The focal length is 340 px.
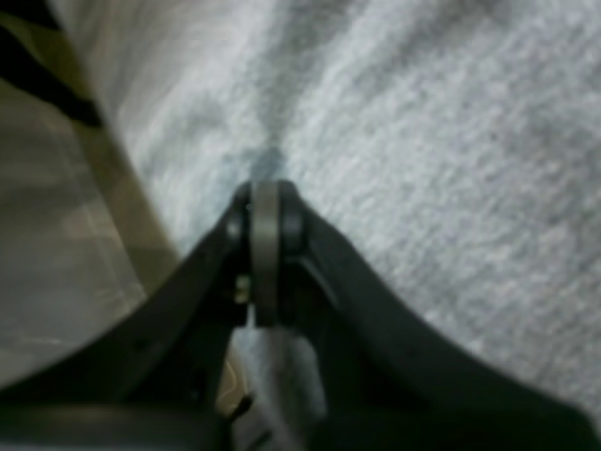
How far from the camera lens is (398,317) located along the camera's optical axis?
2.59 inches

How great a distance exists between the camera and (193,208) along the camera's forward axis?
0.442 feet

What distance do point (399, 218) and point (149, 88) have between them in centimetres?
11.8

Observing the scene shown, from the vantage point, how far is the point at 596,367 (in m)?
0.079

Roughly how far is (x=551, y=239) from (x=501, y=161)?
2.1cm

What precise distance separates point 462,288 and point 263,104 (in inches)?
3.23

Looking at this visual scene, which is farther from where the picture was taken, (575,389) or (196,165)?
(196,165)

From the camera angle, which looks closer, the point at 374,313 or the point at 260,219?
the point at 374,313

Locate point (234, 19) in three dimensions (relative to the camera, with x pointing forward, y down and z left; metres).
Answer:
(0.119, -0.072, 0.023)

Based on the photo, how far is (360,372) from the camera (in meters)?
0.064

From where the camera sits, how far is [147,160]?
0.147 metres

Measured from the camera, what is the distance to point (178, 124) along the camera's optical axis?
13.6 cm

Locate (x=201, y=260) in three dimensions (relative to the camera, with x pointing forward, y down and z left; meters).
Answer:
(0.081, 0.009, 0.024)

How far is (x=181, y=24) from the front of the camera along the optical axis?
5.17 inches

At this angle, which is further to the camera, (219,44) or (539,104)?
(219,44)

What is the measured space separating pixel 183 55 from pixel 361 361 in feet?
0.421

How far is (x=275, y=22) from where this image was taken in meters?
0.110

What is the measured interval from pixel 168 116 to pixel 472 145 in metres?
0.113

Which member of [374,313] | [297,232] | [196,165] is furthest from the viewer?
[196,165]

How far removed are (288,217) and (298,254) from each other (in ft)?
0.034

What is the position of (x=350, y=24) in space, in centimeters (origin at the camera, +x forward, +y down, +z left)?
(9.9, -5.7, -1.4)

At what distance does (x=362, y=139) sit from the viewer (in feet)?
0.330

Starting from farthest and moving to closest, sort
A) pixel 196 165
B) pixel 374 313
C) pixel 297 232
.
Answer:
pixel 196 165 > pixel 297 232 > pixel 374 313
